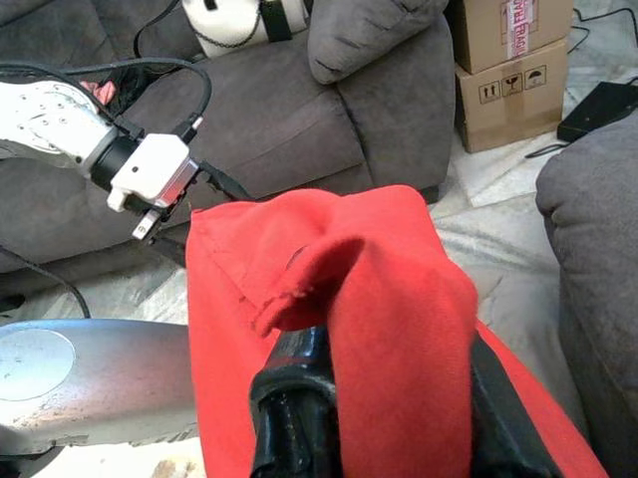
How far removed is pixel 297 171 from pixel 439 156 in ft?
1.049

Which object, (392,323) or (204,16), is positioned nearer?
(392,323)

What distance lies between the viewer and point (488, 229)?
921mm

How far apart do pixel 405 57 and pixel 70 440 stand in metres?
0.734

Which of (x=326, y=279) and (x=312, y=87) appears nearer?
(x=326, y=279)

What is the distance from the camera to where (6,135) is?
0.997 ft

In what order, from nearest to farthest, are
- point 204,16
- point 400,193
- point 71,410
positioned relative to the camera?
point 400,193
point 71,410
point 204,16

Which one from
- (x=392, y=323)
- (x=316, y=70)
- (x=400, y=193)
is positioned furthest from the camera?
(x=316, y=70)

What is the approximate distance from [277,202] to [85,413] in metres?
0.260

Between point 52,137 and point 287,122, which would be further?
point 287,122

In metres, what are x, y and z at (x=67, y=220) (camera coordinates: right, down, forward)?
(-0.650, -0.032, 1.035)

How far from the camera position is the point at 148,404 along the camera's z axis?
0.973 feet

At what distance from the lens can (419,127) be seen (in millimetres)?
845

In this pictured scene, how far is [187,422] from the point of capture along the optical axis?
0.333m

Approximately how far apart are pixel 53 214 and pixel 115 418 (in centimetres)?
94.5

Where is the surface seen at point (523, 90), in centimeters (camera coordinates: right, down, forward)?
(48.5, -33.8, 94.2)

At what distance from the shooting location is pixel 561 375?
0.547 meters

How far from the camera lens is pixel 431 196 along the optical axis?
1005 millimetres

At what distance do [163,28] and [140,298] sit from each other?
79.4 cm

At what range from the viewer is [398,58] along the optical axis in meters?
0.738

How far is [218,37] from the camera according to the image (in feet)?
3.345

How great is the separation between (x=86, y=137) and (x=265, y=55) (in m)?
0.754

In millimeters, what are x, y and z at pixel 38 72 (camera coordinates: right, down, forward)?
(-228, -131, 327)
